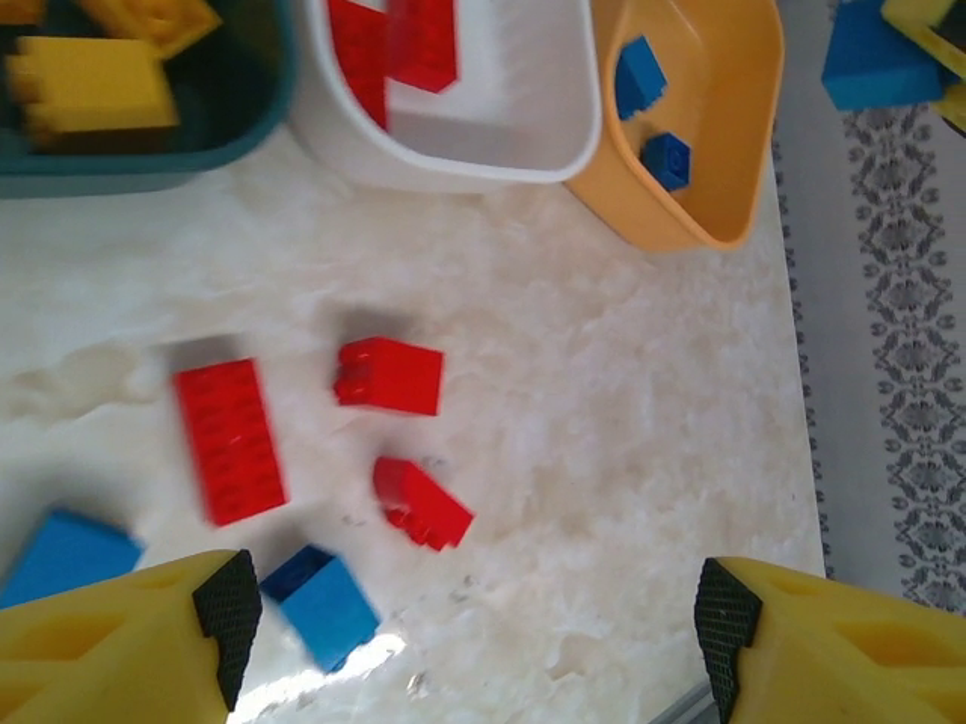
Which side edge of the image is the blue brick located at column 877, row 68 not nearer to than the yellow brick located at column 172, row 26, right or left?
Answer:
left
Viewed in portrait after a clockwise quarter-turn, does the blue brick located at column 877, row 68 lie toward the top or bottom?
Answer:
bottom
